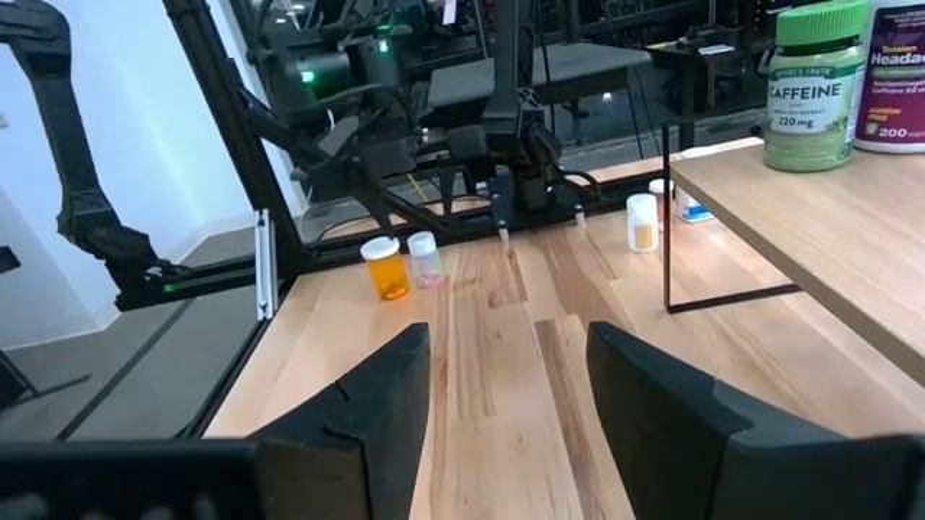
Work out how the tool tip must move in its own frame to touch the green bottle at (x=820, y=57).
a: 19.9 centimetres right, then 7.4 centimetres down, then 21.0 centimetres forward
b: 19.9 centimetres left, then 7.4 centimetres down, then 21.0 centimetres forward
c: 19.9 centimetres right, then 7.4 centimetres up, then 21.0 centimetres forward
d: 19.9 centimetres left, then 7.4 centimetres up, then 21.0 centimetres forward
c
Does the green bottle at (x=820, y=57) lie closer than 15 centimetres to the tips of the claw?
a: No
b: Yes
a
